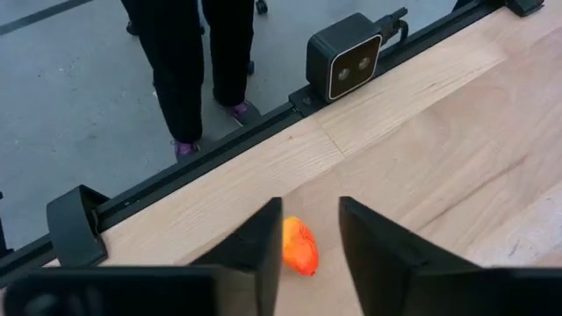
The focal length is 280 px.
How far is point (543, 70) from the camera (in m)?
0.225
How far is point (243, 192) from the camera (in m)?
0.198
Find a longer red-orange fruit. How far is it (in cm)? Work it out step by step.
Location: (301, 258)
Opposite edges: (300, 220), (300, 273)
Span in pixels = 273 - 220 = 53 px
Real span ≈ 3.0 cm
Depth = focal length * real span / span in pixels = 280 * 3.0 / 53 = 15.8 cm
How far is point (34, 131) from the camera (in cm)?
117.7
